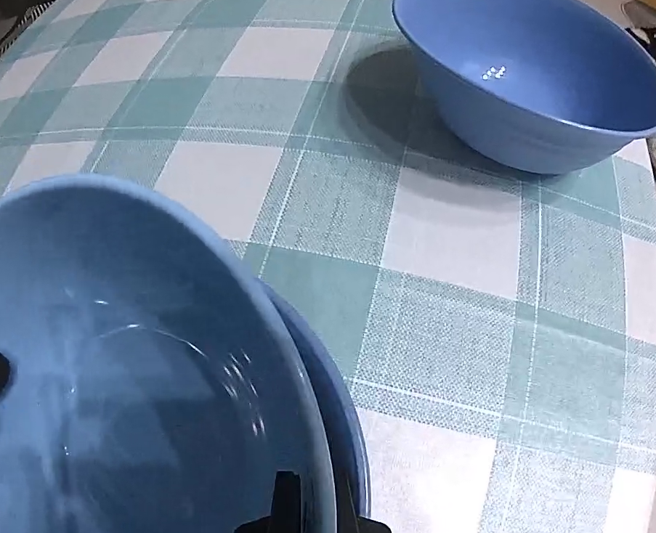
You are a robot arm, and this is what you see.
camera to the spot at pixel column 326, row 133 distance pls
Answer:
28.3 centimetres.
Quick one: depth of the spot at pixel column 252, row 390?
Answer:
I'd estimate 15.4 centimetres.
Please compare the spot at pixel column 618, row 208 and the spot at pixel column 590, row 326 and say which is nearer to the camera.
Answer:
The spot at pixel column 590, row 326 is the nearer one.
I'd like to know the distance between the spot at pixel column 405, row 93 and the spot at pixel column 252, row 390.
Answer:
Approximately 23.9 centimetres.
